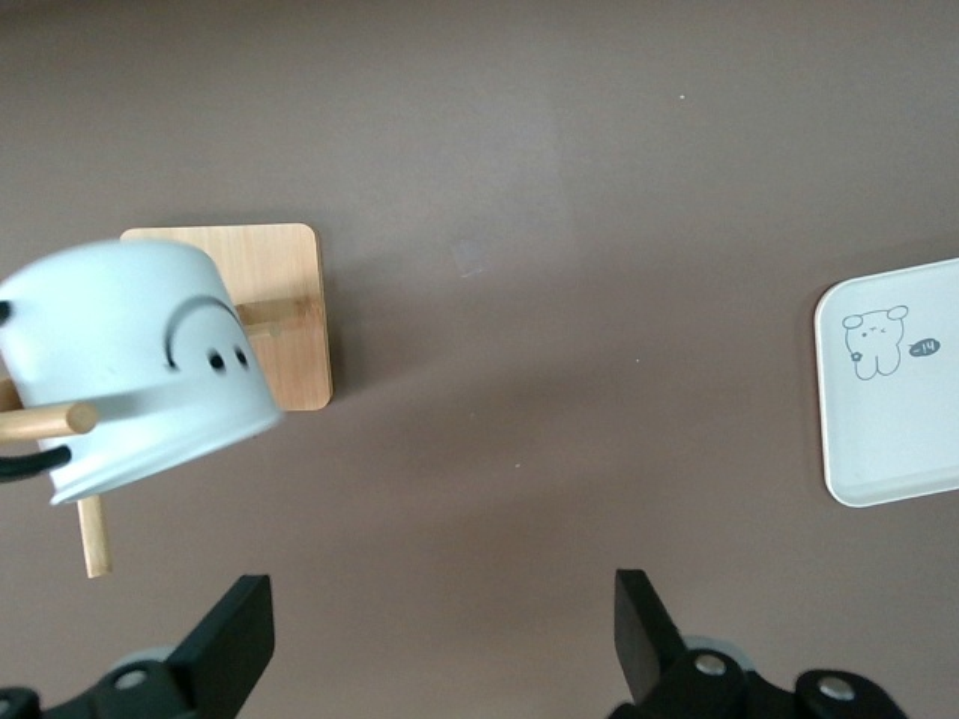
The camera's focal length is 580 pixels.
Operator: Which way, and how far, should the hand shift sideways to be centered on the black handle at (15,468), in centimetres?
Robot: Left 15.7cm
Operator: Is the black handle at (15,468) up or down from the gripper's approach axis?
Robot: Up
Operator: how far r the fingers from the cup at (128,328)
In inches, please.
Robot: Approximately 6.2in
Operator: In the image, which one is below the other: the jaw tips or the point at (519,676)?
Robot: The point at (519,676)
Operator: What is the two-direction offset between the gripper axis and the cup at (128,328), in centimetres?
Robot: Left 12.6cm / up 7.1cm
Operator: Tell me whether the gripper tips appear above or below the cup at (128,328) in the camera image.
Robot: Below
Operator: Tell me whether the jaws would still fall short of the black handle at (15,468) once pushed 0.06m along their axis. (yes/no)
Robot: No
